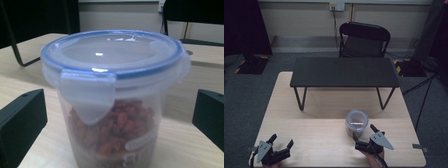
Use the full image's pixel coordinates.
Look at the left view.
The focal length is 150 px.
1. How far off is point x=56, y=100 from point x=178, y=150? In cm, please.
Close to 21.8 centimetres.
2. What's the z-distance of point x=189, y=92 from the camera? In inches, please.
It's roughly 12.2 inches from the lens.
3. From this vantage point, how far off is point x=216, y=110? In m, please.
0.080 metres or so.
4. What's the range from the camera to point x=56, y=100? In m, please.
Point x=56, y=100 sits about 0.286 metres away.
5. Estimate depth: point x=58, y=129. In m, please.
Roughly 0.222 metres from the viewpoint.
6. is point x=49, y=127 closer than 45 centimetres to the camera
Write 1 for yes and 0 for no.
1
